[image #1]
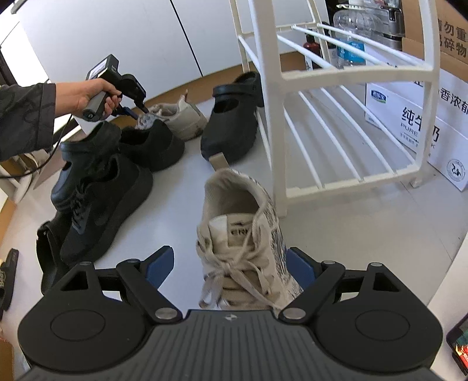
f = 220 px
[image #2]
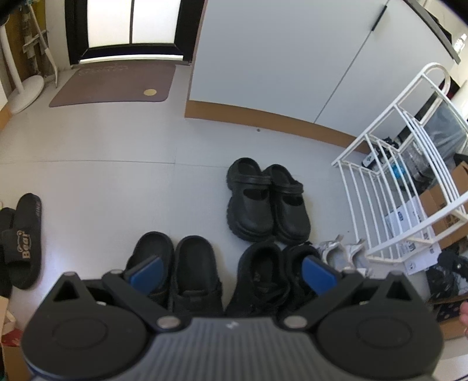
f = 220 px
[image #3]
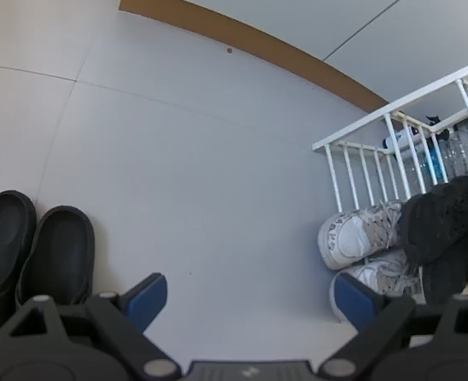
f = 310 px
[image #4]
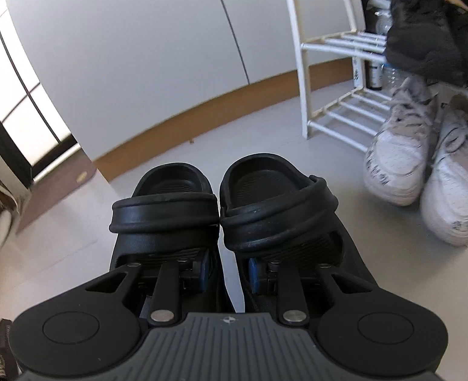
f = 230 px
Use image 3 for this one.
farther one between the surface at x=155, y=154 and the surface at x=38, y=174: the surface at x=155, y=154
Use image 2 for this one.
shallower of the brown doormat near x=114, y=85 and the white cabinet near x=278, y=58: the white cabinet
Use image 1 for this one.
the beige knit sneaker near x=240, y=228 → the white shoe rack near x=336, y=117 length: 39.1cm
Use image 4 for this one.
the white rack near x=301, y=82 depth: 39.9cm
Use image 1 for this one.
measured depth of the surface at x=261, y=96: 45.0cm
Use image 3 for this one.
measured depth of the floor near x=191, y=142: 57.1cm
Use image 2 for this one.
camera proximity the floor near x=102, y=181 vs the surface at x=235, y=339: the surface at x=235, y=339
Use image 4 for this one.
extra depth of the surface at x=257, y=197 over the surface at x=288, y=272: 11.4cm
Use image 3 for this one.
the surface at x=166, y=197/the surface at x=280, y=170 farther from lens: the surface at x=280, y=170
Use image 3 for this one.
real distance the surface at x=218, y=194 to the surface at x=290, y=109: 30.6cm
